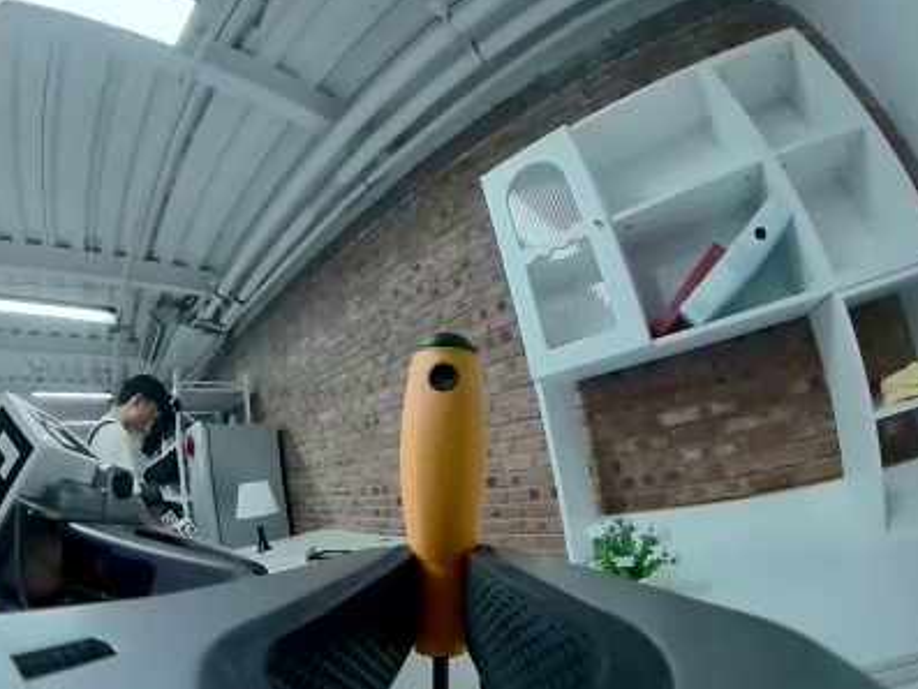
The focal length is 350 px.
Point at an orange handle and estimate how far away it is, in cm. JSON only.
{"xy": [445, 428], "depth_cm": 10.5}
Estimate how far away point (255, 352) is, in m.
2.852
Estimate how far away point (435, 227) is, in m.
1.552
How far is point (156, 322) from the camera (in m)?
2.703
